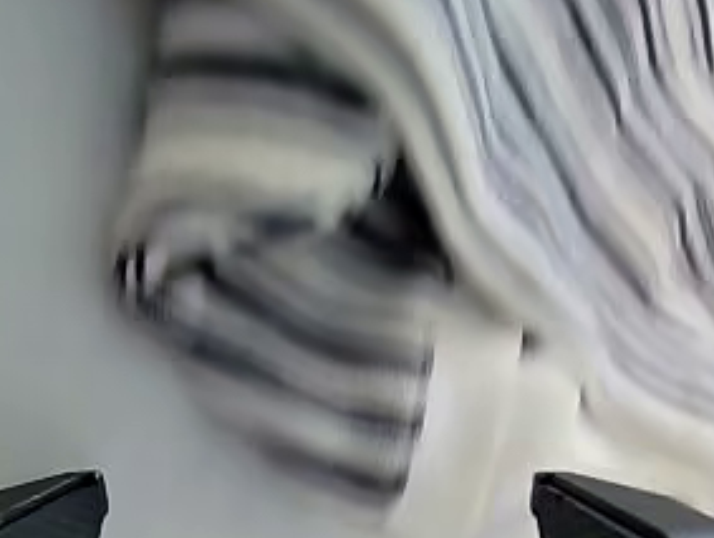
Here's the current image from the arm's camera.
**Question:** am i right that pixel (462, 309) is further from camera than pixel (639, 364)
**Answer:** No.

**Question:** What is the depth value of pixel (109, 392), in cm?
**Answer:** 10.2 cm.

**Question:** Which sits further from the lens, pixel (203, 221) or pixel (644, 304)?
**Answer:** Pixel (644, 304).

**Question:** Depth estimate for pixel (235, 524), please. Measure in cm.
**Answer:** 11.3 cm.

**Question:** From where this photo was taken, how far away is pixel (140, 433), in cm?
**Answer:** 10.4 cm.

